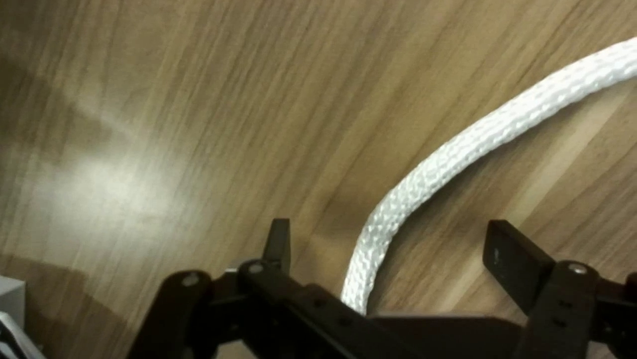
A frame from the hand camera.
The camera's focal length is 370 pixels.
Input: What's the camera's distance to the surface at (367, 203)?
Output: Its depth is about 17.1 cm.
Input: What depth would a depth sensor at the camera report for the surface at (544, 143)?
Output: I'd estimate 15.4 cm.
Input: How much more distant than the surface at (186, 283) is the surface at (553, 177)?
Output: Close to 5.2 cm.
